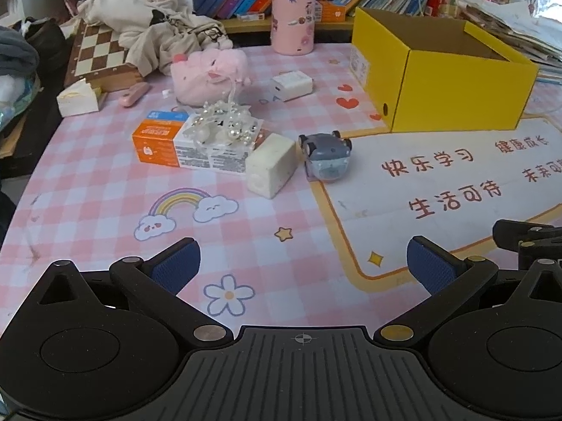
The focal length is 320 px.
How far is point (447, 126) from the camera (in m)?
0.419
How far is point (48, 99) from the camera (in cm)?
40.2
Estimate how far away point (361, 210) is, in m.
0.308
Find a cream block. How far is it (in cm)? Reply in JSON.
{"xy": [270, 165], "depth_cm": 29.3}
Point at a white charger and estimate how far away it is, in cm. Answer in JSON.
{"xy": [292, 84], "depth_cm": 45.2}
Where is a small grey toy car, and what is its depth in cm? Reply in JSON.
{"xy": [325, 154], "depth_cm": 29.9}
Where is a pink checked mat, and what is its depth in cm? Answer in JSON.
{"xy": [103, 210], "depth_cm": 28.5}
